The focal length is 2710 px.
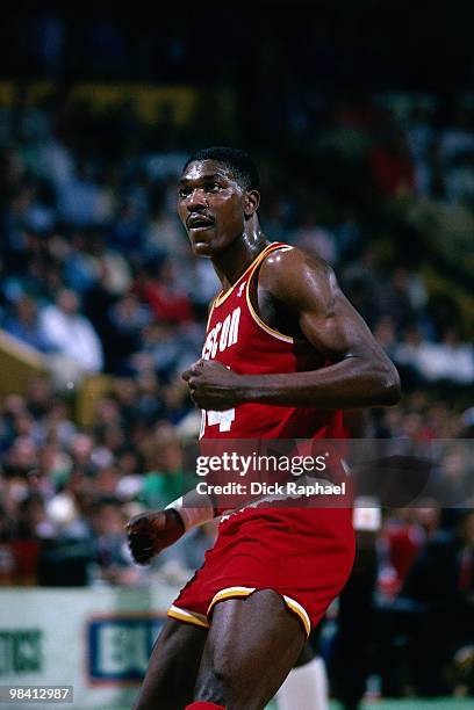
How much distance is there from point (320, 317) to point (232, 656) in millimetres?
1062

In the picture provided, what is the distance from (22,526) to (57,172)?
11.7 meters

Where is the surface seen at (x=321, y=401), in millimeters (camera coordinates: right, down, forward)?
(238, 133, 7652)

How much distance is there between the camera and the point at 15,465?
63.5 ft

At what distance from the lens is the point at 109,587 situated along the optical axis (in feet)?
55.1

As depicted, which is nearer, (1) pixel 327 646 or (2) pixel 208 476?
(2) pixel 208 476

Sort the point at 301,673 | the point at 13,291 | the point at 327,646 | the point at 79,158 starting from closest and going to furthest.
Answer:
1. the point at 301,673
2. the point at 327,646
3. the point at 13,291
4. the point at 79,158

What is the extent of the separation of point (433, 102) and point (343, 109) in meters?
1.54

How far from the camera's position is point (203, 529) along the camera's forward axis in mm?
17953

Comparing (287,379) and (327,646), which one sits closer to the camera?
(287,379)

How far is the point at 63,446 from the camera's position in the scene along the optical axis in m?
20.7

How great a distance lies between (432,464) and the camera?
55.5 feet

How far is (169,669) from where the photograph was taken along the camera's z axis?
8.50 meters

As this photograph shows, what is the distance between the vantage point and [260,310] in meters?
8.36

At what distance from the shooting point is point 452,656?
1833 cm

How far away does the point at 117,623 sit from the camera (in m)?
16.5

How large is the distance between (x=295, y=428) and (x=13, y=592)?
809 cm

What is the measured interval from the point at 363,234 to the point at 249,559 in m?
24.9

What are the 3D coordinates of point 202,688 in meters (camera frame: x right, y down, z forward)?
(-0.10, 0.93, 7.56)

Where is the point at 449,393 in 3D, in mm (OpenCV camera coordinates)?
(2122, 389, 27094)

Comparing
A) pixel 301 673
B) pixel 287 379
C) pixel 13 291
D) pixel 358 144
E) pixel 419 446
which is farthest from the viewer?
pixel 358 144

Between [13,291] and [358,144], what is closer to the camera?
[13,291]

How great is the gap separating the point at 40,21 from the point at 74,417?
10780 millimetres
